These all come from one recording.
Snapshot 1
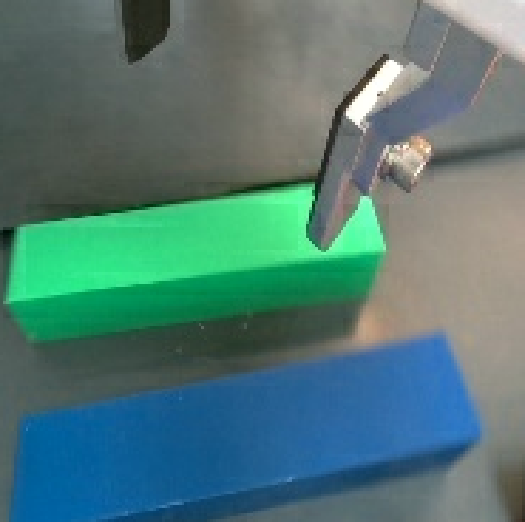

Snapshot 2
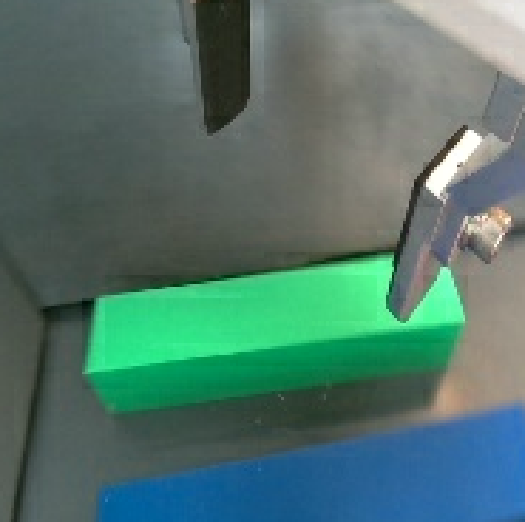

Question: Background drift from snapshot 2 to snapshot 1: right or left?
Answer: left

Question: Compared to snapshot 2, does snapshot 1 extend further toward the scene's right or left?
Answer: right

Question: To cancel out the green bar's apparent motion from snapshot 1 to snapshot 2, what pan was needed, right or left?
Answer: right

